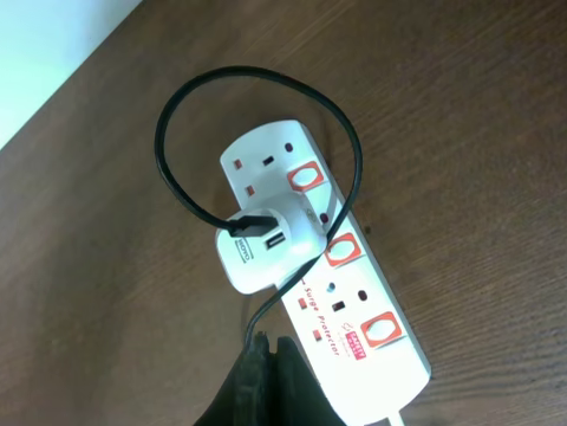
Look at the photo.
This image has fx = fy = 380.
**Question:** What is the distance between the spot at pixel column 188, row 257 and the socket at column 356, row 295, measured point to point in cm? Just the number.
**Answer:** 16.1

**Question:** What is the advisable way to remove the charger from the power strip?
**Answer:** Grip the plug body, not the cable.

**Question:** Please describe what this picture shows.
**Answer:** A white surge protector with reddish-orange switches lies on a dark brown wood-grain surface, with a white USB charger and a looped black cable attached, and a dark gripper at the bottom edge.

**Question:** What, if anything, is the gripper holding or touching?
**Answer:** It appears to be gripping the black cable.

